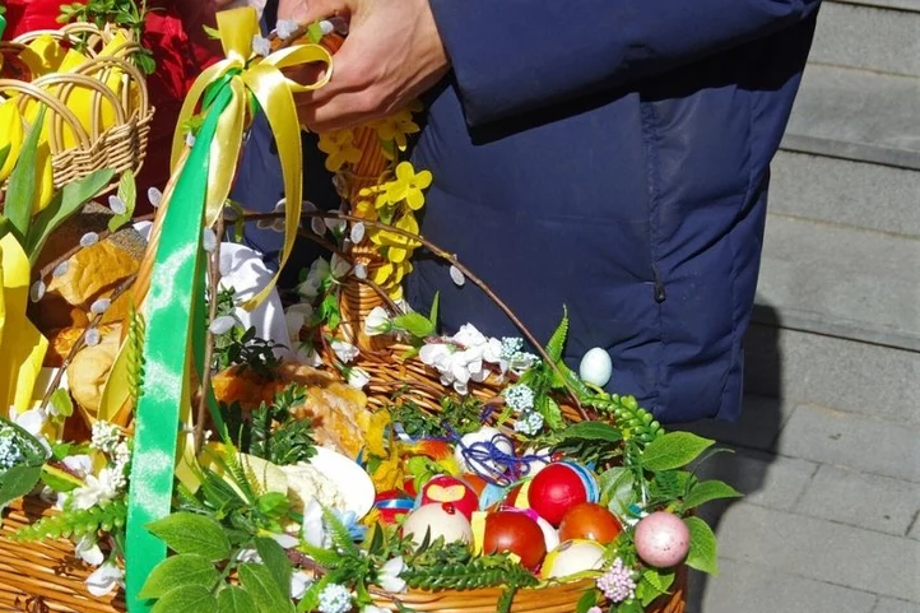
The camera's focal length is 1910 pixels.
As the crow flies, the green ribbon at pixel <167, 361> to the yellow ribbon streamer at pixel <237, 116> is 0.17 m.
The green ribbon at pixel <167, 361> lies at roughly 1.20 m from the camera.
